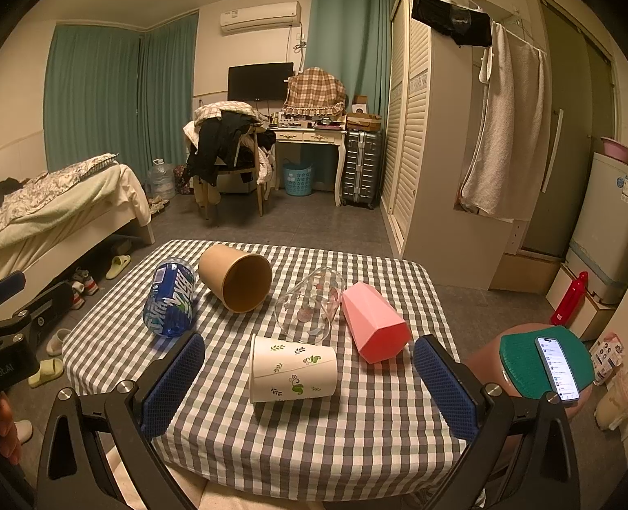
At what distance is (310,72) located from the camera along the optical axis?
2.08 m

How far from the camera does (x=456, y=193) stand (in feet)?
3.40

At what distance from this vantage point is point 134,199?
4.169 ft

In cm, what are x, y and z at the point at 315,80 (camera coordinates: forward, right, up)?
(209.1, 2.1, 175.2)

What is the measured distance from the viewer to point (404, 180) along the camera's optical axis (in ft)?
5.31

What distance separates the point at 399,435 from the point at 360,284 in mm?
201

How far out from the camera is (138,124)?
8.471 feet

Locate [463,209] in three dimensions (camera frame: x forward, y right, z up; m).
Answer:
(1.069, 0.733, 0.228)

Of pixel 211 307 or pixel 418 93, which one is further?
pixel 418 93

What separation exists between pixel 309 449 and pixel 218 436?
90mm

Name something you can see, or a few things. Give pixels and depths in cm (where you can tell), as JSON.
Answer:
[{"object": "phone", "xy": [557, 369]}, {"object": "checkered table", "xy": [351, 436], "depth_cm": 19.7}, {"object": "pink faceted cup", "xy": [373, 324], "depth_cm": 26.0}, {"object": "white leaf-print paper cup", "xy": [292, 369], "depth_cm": 20.8}, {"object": "brown paper cup", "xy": [235, 277]}, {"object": "clear glass", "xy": [308, 303]}]

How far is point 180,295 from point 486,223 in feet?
4.39

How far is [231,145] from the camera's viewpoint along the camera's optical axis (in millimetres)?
1426

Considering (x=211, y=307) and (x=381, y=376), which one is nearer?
(x=381, y=376)

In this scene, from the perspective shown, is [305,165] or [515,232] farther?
[305,165]

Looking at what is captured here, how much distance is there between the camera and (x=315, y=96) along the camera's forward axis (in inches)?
83.89

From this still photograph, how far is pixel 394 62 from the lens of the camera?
1744 millimetres

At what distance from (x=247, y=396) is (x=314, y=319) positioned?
0.15 meters
